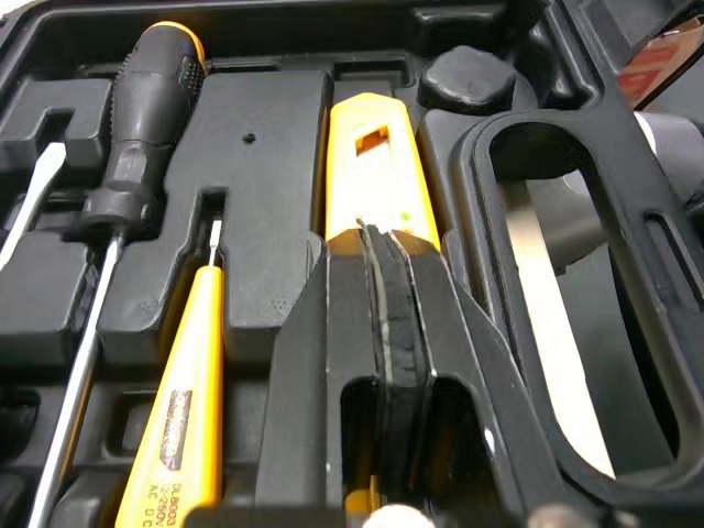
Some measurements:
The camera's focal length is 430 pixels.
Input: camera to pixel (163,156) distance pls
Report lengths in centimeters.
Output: 12.2
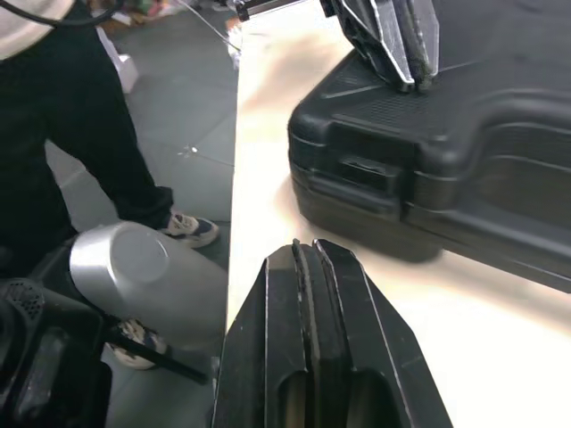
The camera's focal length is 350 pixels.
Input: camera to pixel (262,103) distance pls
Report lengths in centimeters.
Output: 25.6
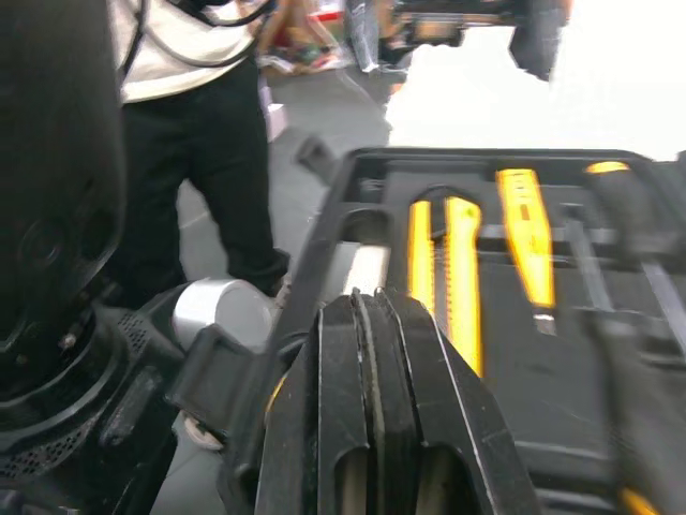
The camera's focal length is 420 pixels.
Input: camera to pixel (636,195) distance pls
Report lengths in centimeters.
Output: 21.8
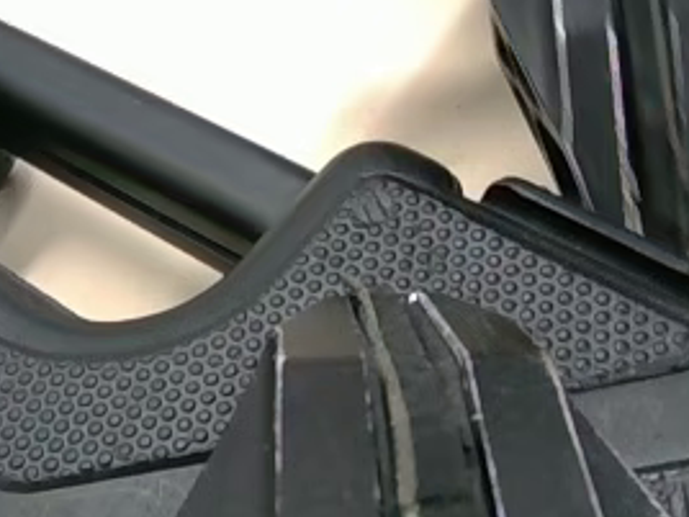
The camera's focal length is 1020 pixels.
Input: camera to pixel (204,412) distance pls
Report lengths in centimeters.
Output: 10.1
